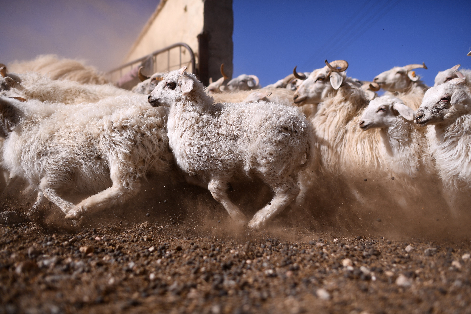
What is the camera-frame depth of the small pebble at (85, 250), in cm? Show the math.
Opposite edges: (79, 250), (93, 249)
Real span parallel to the image plane: about 12.9 cm
Span in pixels = sqrt((93 - 79)^2 + (250 - 249)^2) = 14 px
Focal length: about 240 px
Depth = focal length * real span / span in pixels = 240 * 12.9 / 14 = 221.1 cm
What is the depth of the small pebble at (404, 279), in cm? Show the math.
Opposite edges: (398, 276), (410, 285)
Real span parallel to the image plane: about 10.2 cm
Span in pixels = sqrt((410 - 398)^2 + (285 - 276)^2) = 15 px
Depth = focal length * real span / span in pixels = 240 * 10.2 / 15 = 163.2 cm
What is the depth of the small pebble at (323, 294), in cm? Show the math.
Opposite edges: (316, 294), (329, 294)
Real span parallel to the image plane: about 7.9 cm
Span in pixels = 329 - 316 = 13 px
Depth = focal length * real span / span in pixels = 240 * 7.9 / 13 = 145.8 cm
